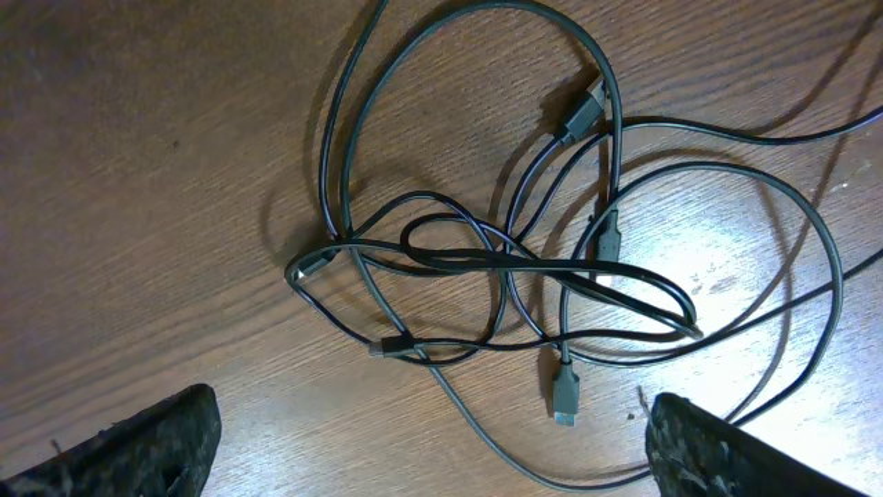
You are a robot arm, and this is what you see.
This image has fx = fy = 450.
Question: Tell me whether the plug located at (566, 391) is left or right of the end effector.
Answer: right

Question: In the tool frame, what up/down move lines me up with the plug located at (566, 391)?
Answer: down: 101mm

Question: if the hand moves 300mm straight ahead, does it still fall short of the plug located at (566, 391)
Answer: no

